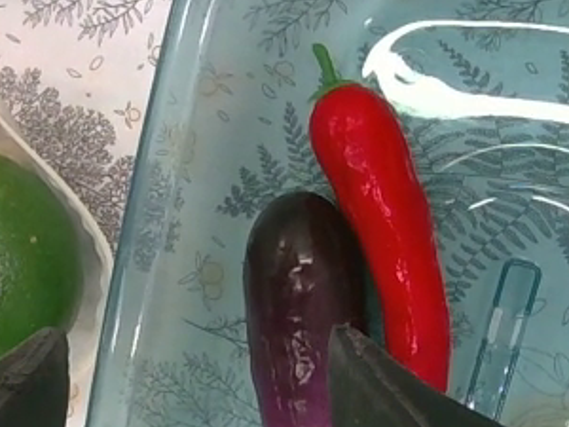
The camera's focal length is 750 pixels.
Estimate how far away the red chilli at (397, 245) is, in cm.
28.4
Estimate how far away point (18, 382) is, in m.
0.111
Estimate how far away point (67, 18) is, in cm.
33.6
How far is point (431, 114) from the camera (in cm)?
28.5
